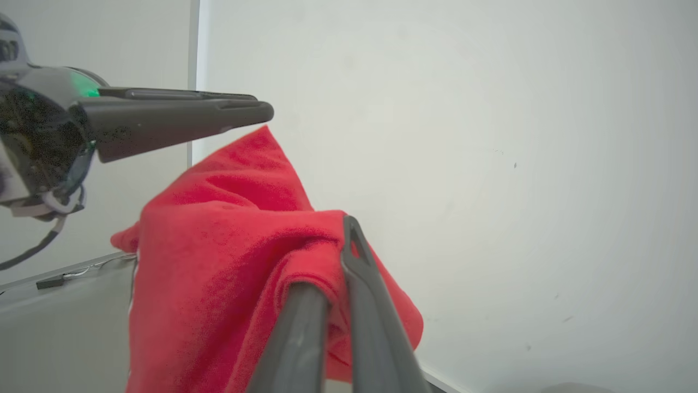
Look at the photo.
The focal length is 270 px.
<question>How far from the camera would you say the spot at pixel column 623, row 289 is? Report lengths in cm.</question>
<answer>42.7 centimetres.</answer>
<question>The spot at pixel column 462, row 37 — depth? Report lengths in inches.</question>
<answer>18.8 inches.</answer>
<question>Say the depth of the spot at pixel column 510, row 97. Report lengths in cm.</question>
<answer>46.2 centimetres.</answer>
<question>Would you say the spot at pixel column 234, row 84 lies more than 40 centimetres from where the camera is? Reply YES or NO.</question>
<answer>YES.</answer>
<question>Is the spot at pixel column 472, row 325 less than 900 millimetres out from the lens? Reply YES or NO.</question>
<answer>YES.</answer>
